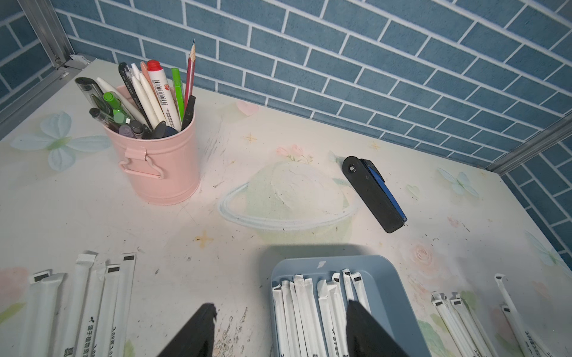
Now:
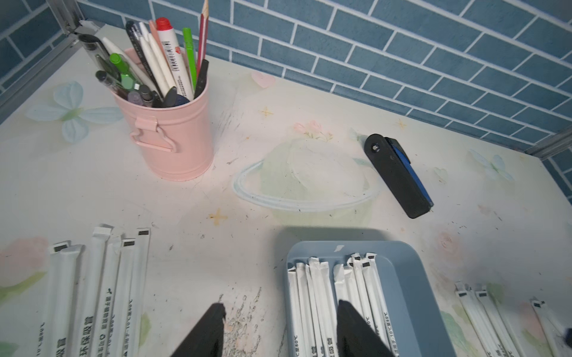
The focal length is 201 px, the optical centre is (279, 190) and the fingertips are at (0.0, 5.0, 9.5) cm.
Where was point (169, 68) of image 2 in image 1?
[158, 102]
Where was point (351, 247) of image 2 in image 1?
[333, 263]
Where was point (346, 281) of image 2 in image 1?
[331, 296]
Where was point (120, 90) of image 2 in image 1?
[112, 124]
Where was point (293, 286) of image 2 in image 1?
[279, 304]
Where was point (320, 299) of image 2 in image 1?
[305, 315]
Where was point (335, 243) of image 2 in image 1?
[317, 260]
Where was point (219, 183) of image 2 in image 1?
[205, 206]
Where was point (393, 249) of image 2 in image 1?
[372, 263]
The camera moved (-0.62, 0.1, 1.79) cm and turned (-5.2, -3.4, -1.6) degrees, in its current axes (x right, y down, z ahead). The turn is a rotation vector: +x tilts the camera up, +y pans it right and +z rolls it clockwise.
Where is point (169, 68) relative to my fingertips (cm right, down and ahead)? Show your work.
Match in image 1: (158, 102)
Lens distortion: small, but non-square pixels can throw off triangulation
Depth ~ 22.3 cm
Right of the camera ~ -12.2 cm
Down from the camera ~ -12.8 cm
Offset = (right, down, depth) - fingertips = (-12.2, -12.8, 22.3) - (0.0, 5.0, 9.5) = (-12.2, -17.8, 12.8) cm
Is that point where the fingertips would close? no
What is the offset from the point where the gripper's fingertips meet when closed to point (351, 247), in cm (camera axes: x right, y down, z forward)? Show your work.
Match in image 1: (333, 263)
Lens distortion: small
Without the rotation = (333, 263) rotated by (5.2, 3.4, 1.6) degrees = (342, 246)
Disparity in x = 342 - 351 = -9 px, too small to triangulate
Depth ~ 27.1 cm
Right of the camera ~ 9.8 cm
Down from the camera ~ 7.2 cm
Offset = (right, down, depth) - fingertips = (9.8, 7.2, 27.1) - (0.0, 5.0, 9.5) = (9.8, 2.2, 17.6) cm
Is that point where the fingertips would close? no
